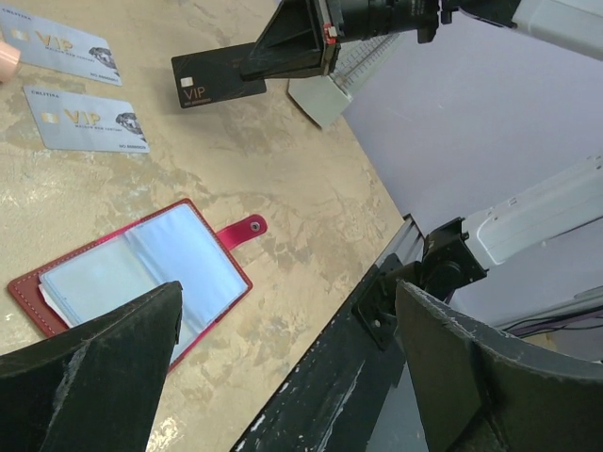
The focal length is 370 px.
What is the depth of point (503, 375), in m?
0.069
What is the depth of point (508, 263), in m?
0.735
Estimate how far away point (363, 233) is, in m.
0.599
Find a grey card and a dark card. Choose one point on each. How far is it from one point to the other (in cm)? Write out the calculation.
Grey card: at (49, 44), depth ≈ 29.7 cm
Dark card: at (208, 75), depth ≈ 35.8 cm
Offset in the image plane ≈ 11.4 cm
Depth offset = 35.8 − 29.7 = 6.1 cm
Distance = √(offset in the image plane² + depth offset²) = √(11.4² + 6.1²) = 12.9 cm
